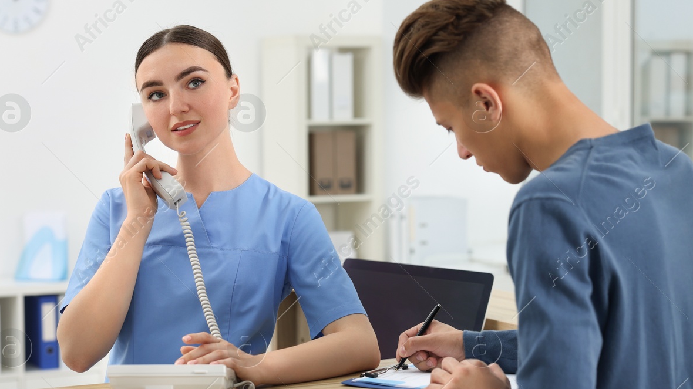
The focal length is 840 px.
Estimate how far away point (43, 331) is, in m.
3.625
